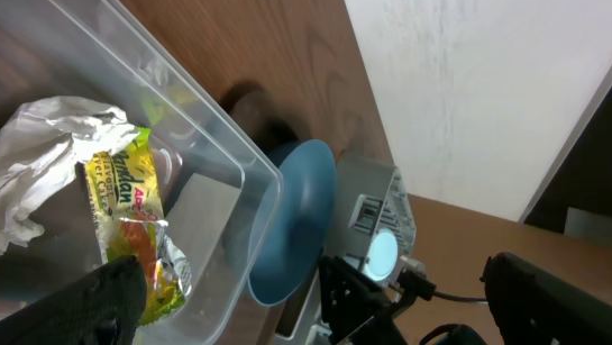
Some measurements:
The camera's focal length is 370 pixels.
The arm's lateral step to align the jaws with the blue plate at x=291, y=248 is 29 mm to the left.
Projected onto the approach axis, the distance from the fingertips to the blue plate at x=291, y=248 comes to 317 mm.
